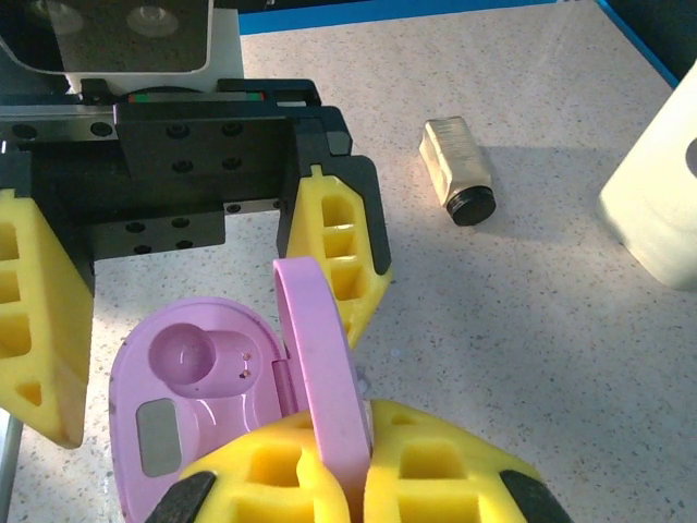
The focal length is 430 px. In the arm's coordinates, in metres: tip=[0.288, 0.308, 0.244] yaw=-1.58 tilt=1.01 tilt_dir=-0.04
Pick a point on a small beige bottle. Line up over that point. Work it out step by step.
Small beige bottle: pixel (459, 169)
Spot straight below the gripper: (356, 424)
Error right in the image ≈ 0.104 m
Error up in the image ≈ 0.257 m
Image right, in the arm's axes = (cos(yaw), sin(yaw)) = (cos(-1.58), sin(-1.58)) = (-0.009, -1.000)
Image up, in the arm's axes = (-sin(yaw), cos(yaw)) = (1.000, -0.009)
Move = error right × image right + error up × image up = 0.104 × (-0.009, -1.000) + 0.257 × (1.000, -0.009) = (0.256, -0.106) m
Goal = tip + move = (0.288, 0.308) + (0.256, -0.106) = (0.544, 0.202) m
Length of the move = √(0.256² + (-0.106)²) = 0.277 m
Lined up to begin with (within 0.02 m)? 0.277 ≥ 0.02, so no
